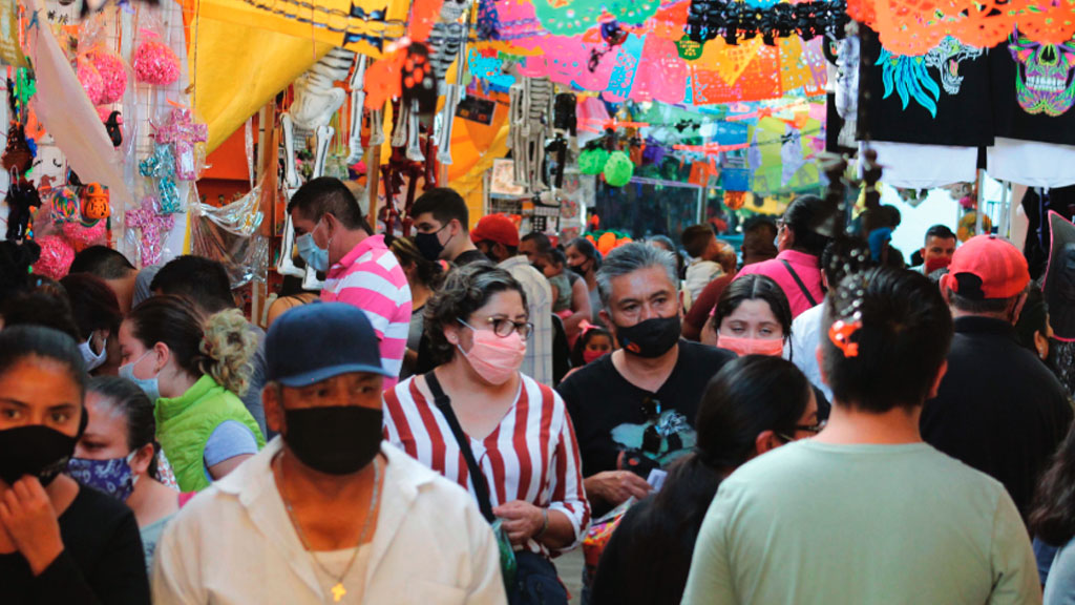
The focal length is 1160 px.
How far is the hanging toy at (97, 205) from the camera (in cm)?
561.7
